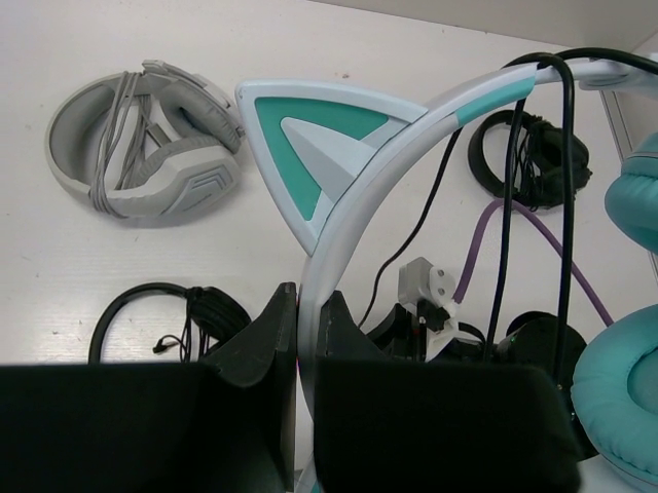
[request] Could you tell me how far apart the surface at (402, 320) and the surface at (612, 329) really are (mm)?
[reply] 206
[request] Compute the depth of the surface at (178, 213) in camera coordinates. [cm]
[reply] 46.4
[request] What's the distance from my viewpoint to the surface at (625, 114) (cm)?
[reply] 81.6
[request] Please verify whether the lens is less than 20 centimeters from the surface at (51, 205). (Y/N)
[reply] N
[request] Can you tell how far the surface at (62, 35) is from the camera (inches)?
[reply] 21.1
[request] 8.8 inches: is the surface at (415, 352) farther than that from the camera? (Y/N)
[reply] Y
